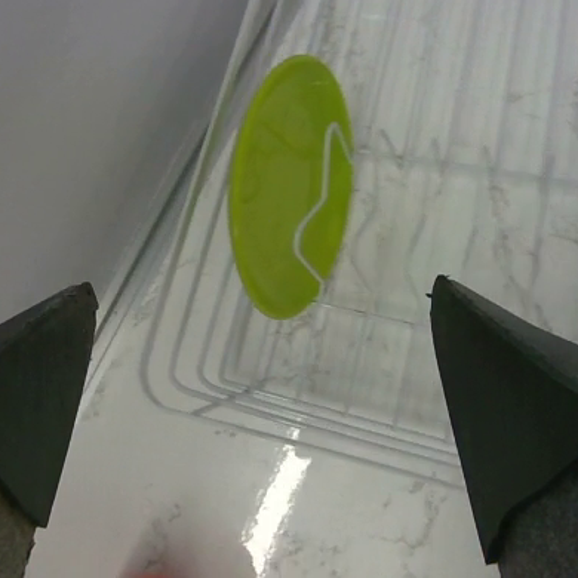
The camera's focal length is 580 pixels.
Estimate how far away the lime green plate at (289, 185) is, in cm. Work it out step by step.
Physical span ~ 14.5 cm
Edge pixels: (290, 58), (290, 317)
Span in the image = 317 - 58 = 259 px
Depth = focal length * physical span / span in the image = 580 * 14.5 / 259 = 32.5 cm
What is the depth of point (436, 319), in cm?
14.5
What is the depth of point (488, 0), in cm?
44.0
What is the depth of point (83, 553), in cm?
37.1
